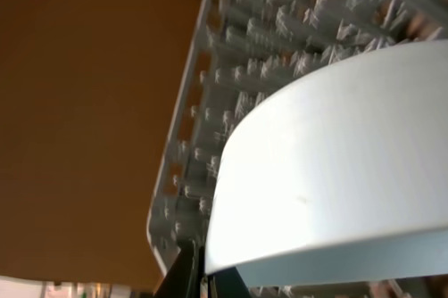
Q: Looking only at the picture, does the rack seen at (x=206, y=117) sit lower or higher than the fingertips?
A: In the picture, the rack seen at (x=206, y=117) appears higher than the fingertips.
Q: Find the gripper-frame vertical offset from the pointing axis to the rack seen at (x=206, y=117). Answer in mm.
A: It's 84 mm down.
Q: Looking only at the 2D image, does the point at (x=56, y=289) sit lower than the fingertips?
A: Yes.
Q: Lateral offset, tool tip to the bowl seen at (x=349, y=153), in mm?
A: 35 mm right, roughly.
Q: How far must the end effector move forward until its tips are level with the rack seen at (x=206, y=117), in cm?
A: 38.1 cm along the approach axis.
